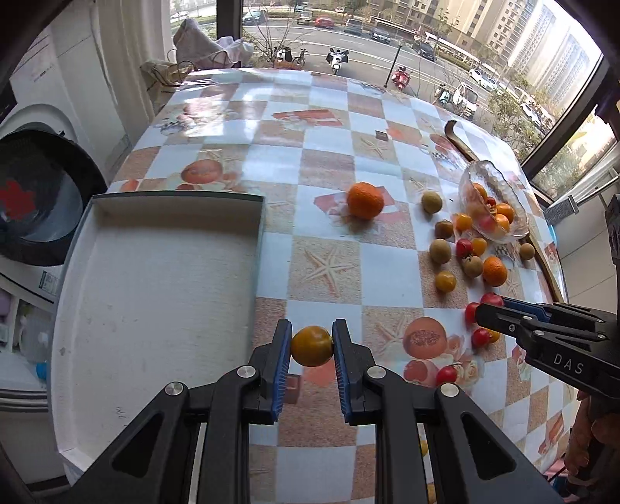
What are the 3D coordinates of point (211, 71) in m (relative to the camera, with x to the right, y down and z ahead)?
(-0.209, -0.401, 0.340)

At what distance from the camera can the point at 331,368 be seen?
0.609ft

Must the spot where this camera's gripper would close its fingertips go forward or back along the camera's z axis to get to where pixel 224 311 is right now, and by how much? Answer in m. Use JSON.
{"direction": "forward", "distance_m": 0.058}

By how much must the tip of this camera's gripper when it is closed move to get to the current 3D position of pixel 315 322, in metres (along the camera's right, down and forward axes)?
(0.003, 0.014, 0.069)

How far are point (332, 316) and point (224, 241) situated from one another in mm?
120

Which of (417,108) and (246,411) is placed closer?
(246,411)

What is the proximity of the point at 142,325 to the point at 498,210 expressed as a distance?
0.451 meters

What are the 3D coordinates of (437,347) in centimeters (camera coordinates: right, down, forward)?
(12.3, 8.1, 20.3)

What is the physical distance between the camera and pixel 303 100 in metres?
0.333

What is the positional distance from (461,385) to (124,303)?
34.4 centimetres

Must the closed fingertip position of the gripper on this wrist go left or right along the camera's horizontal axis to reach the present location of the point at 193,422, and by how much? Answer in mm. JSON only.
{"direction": "left", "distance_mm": 38}

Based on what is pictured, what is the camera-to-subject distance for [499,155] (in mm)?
379

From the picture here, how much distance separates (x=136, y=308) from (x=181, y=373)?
0.074 metres

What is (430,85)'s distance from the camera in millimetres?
2264

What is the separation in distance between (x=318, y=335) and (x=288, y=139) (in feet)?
0.866

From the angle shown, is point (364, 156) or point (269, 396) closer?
point (269, 396)

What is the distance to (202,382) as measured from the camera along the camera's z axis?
16.1cm

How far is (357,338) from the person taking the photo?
198mm

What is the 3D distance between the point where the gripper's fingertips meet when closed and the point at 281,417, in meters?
0.097

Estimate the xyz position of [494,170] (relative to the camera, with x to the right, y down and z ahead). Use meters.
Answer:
(0.281, -0.145, 0.268)

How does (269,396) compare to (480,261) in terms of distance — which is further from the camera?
(480,261)

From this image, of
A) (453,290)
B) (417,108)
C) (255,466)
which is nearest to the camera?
(255,466)

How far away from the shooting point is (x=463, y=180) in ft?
0.837

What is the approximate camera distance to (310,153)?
27.7 centimetres

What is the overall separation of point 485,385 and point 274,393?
257 millimetres

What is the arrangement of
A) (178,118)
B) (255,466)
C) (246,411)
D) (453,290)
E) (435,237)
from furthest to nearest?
(178,118) > (435,237) > (453,290) > (255,466) > (246,411)

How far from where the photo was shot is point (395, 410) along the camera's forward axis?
5.5 cm
